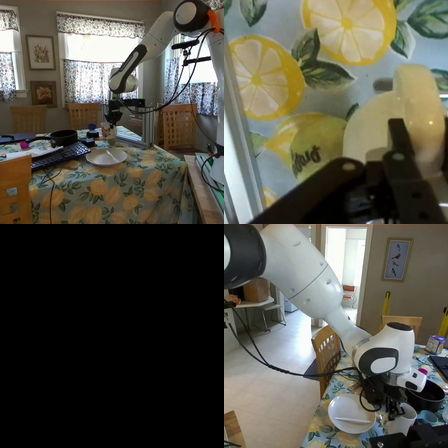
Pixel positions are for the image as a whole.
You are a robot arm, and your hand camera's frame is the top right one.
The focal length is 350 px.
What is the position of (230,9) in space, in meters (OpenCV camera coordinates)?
(-0.084, -0.082, 0.283)

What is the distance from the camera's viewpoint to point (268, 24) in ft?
0.94

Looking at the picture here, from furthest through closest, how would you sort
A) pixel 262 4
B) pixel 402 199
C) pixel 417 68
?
pixel 262 4, pixel 417 68, pixel 402 199

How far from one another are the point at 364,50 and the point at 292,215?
210 mm

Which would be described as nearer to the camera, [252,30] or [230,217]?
[252,30]

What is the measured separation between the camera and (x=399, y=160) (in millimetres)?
124

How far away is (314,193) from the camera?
107 mm

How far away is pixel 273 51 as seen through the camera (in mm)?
296

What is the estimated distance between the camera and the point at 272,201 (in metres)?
0.38

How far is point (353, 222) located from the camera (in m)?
0.12

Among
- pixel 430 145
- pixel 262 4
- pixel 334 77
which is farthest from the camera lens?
pixel 334 77

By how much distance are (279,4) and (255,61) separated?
2.12 inches

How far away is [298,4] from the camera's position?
0.28 metres

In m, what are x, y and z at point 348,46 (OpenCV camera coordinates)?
(0.011, -0.055, 0.288)

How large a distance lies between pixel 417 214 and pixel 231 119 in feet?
0.78

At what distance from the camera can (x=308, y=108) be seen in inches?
12.57

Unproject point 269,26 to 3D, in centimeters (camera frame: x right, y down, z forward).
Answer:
(-5.4, -7.0, 28.6)

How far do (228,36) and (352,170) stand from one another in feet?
0.71

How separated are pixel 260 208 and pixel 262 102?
0.12 meters

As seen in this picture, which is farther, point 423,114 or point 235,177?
point 235,177

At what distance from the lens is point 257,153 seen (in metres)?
0.35

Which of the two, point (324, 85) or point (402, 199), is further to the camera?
point (324, 85)

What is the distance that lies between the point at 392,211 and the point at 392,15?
201 mm
